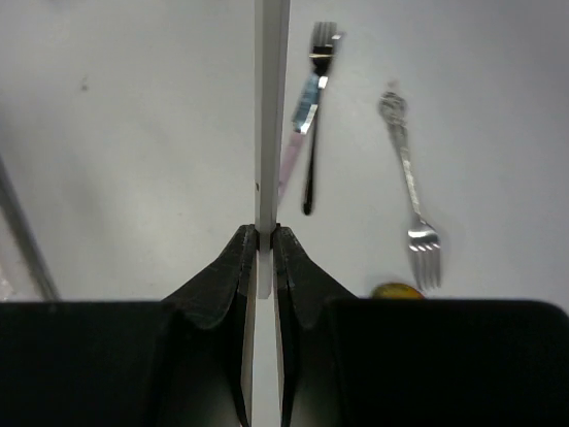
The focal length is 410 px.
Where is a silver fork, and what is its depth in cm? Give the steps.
Location: (423, 236)
Edges: (390, 83), (432, 287)
Size in the image = sqrt((432 - 390)**2 + (287 - 83)**2) = 208 px
Actual size ~ 21.1 cm
Distance from the camera = focal length * actual size / size in the image = 410 * 21.1 / 208 = 41.6 cm
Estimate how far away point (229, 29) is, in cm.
46.2
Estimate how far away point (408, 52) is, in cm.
42.4
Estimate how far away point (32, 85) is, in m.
0.501
